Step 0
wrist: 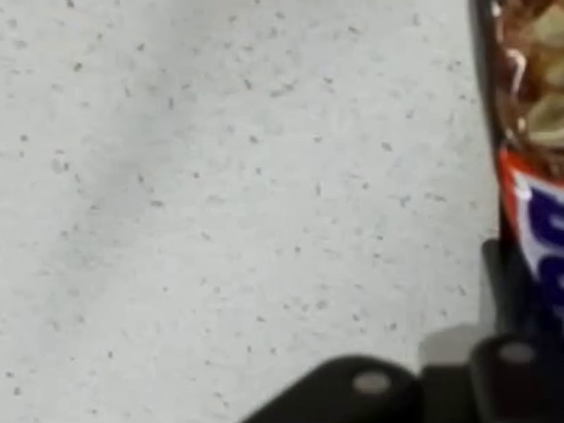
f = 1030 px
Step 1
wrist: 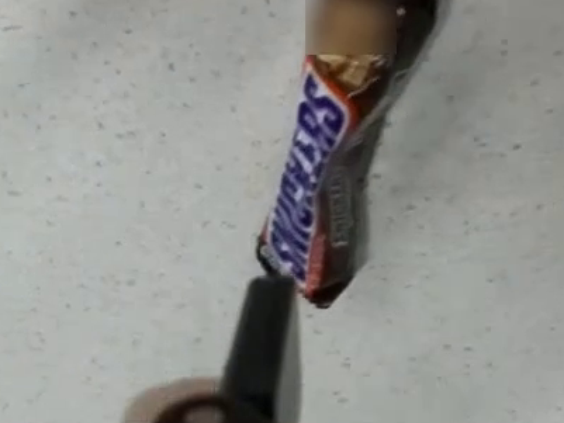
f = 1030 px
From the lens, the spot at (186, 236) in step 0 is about 297 millimeters away.
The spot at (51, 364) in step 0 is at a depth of 339 millimeters.
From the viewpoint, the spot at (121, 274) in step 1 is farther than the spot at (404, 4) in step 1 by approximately 110 millimeters.
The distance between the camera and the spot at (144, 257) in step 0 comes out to 306 millimeters.
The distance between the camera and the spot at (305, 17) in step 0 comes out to 253 millimeters.
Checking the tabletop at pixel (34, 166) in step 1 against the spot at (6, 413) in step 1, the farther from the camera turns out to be the spot at (6, 413) in step 1.
